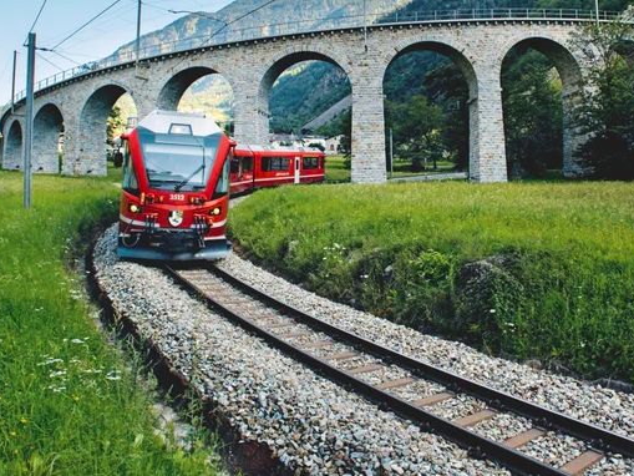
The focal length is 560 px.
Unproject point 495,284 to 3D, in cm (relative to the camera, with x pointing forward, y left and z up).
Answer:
(817, -268, -70)

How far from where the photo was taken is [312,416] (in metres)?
5.18

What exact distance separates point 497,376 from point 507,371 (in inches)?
9.4

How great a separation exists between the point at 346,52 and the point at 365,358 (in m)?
29.5

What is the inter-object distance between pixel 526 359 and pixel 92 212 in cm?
1562

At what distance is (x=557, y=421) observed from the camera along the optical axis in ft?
16.7

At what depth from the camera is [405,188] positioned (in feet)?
71.2

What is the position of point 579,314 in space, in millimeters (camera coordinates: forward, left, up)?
(7070, -3463, -1009)

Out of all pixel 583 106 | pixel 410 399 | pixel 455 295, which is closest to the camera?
pixel 410 399

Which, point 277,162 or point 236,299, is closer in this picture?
point 236,299

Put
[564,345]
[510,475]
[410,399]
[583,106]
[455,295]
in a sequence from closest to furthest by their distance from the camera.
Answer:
1. [510,475]
2. [410,399]
3. [564,345]
4. [455,295]
5. [583,106]

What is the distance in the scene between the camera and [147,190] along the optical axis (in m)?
11.8

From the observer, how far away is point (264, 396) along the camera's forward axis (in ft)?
18.6

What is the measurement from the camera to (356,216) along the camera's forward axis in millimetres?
14270

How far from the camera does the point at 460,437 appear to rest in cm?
487

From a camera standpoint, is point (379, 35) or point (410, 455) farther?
point (379, 35)

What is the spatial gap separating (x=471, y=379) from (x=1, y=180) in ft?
112

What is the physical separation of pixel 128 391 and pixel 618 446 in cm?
437

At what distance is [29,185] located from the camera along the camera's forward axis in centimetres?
1735

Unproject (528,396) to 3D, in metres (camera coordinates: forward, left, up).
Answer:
(5.83, -2.28, -1.71)

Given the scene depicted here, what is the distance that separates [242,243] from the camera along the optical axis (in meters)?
15.7

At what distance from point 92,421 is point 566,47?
35.8 meters
